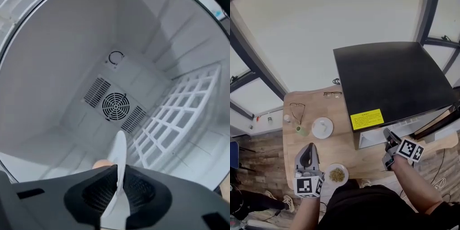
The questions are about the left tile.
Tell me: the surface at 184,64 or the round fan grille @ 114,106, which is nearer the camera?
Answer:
The surface at 184,64.
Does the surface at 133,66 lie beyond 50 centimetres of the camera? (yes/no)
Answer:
No.
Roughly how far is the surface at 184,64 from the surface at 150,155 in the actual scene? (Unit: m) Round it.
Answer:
0.20 metres.
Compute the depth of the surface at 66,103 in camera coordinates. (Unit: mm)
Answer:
249 millimetres.
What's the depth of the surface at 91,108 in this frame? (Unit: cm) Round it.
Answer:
26 centimetres.
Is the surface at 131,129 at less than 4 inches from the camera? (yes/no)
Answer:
No.
